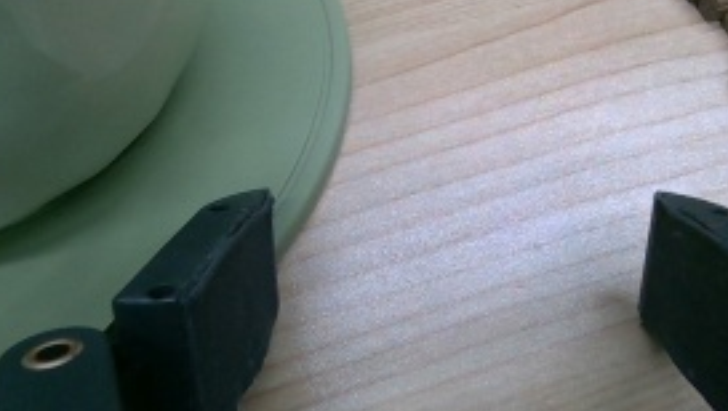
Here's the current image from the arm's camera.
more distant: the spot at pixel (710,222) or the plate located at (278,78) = the plate located at (278,78)
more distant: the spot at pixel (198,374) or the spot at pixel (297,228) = the spot at pixel (297,228)
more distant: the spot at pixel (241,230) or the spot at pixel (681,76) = the spot at pixel (681,76)
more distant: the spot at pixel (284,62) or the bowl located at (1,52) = the spot at pixel (284,62)
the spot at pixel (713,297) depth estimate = 7.2 cm
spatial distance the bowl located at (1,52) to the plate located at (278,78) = 6.7 cm
